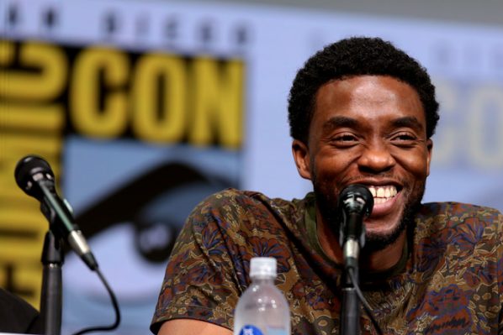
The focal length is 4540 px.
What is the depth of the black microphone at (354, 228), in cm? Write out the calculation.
Edges: (351, 184), (350, 264)
Actual size across the line of sight ≈ 10.9 cm
Apparent size = √((351 − 350)² + (264 − 184)²) = 80 px
Distance from the camera = focal length × actual size / apparent size = 4540 × 10.9 / 80 = 618.6 cm
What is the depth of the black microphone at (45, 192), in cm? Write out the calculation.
Edges: (34, 155), (92, 271)
Actual size across the line of sight ≈ 17.8 cm
Apparent size = √((92 − 34)² + (271 − 155)²) = 130 px
Distance from the camera = focal length × actual size / apparent size = 4540 × 17.8 / 130 = 621.6 cm
